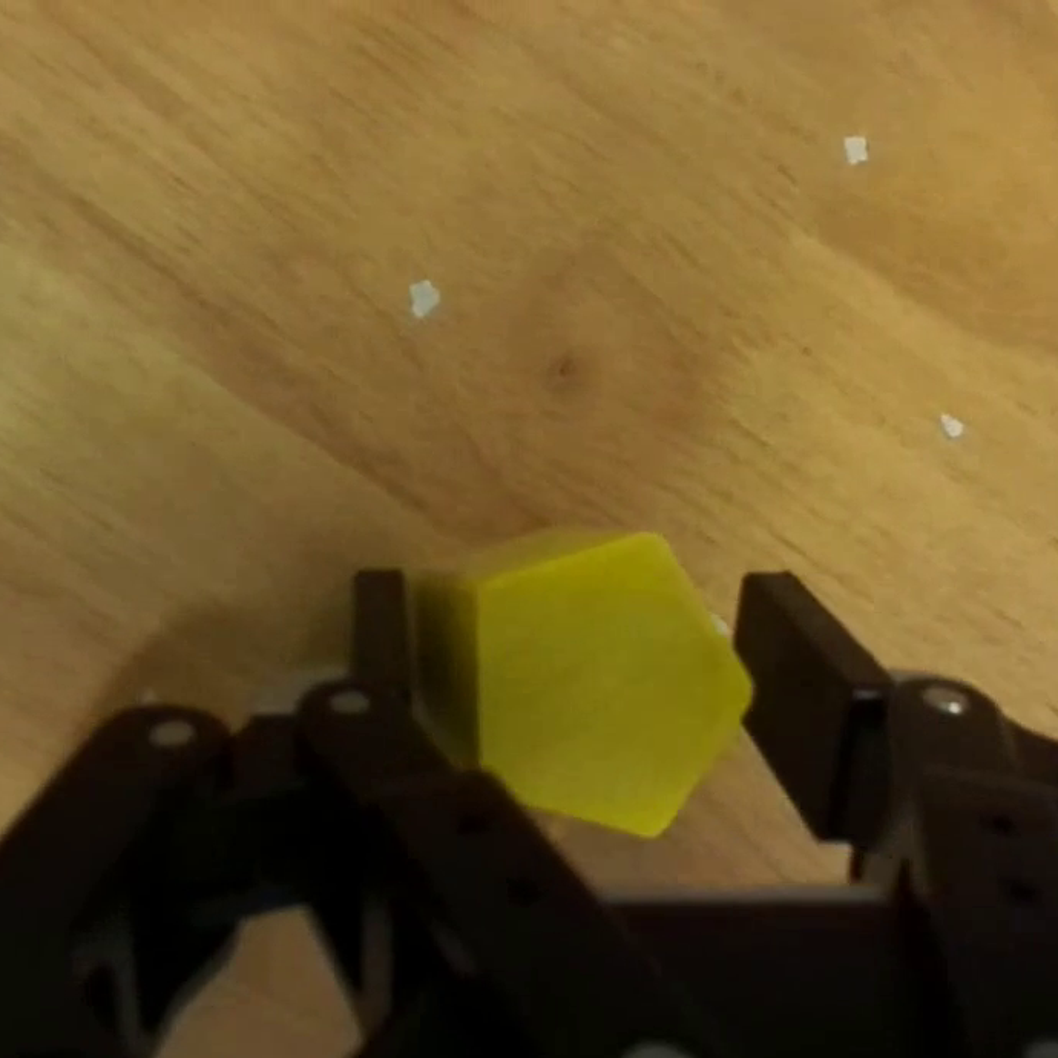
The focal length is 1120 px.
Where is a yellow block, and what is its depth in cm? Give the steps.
Location: (584, 684)
Edge pixels: (584, 532), (584, 818)
Span in the image = 818 - 532 = 286 px
True span ≈ 3.9 cm
Depth = focal length * true span / span in the image = 1120 * 3.9 / 286 = 15.3 cm
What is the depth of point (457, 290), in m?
0.182
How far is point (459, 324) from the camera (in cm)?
18.2
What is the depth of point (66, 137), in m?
0.169
